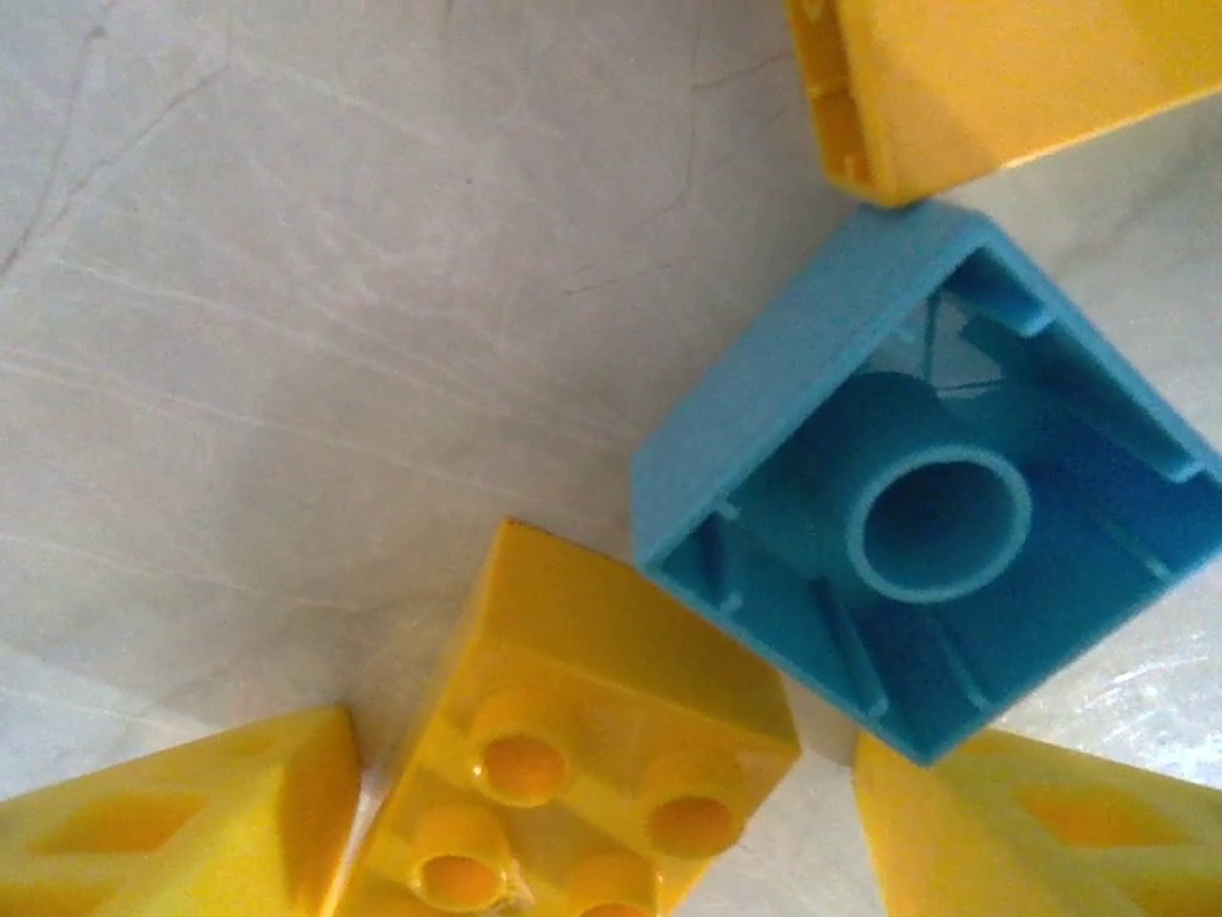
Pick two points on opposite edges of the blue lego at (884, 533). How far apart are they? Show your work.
Real size ≈ 3.1 cm
Edge pixels: (764, 654), (1091, 327)
Size in pixels = √((1091 - 764)² + (654 - 327)²) = 462 px
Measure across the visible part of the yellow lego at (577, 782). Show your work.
Real size ≈ 3.0 cm
Edge pixels: (428, 717), (726, 848)
Size in pixels = √((726 - 428)² + (848 - 717)²) = 326 px
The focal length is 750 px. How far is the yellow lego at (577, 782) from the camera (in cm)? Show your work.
Distance from the camera = focal length · real size / size in pixels = 750 · 3.0 / 326 = 6.9 cm
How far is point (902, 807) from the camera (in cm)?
8.1
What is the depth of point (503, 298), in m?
0.068
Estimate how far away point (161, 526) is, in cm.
8.0
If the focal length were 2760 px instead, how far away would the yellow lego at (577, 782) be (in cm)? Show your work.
Distance from the camera = focal length · real size / size in pixels = 2760 · 3.0 / 326 = 25.4 cm
